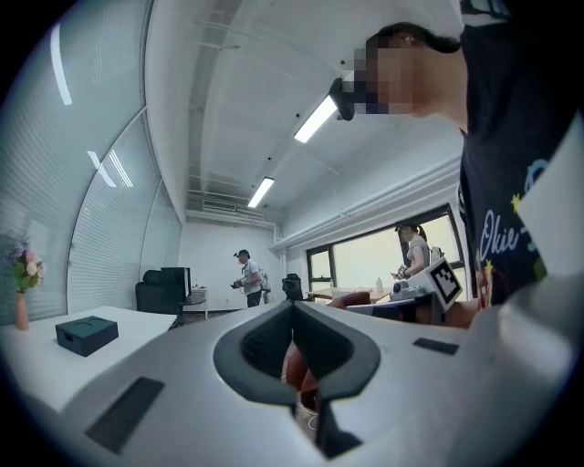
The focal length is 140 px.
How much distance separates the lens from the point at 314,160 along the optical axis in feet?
9.174

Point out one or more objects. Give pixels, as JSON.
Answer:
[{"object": "box", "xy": [87, 335]}]

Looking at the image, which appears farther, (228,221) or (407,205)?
(228,221)

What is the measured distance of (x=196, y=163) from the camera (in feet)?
8.541

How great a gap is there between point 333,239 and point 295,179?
1795 millimetres

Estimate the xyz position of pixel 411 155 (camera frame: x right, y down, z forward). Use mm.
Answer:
(2020, -1310, 1698)

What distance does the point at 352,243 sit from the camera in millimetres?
3099

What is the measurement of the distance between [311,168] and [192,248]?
3.796m

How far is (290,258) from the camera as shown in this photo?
460.8 cm

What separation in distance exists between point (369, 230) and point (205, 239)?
4288mm

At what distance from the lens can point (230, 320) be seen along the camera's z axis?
69mm

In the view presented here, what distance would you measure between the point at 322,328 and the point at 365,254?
3200 mm

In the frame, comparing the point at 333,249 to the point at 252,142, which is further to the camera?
the point at 333,249

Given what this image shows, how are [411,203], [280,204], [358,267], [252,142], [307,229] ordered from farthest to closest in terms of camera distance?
1. [280,204]
2. [307,229]
3. [358,267]
4. [252,142]
5. [411,203]

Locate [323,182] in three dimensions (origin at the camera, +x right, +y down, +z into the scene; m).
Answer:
(0.820, -1.280, 3.346)

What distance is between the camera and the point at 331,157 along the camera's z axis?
2711mm

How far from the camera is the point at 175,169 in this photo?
1897mm

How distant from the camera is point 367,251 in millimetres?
2782
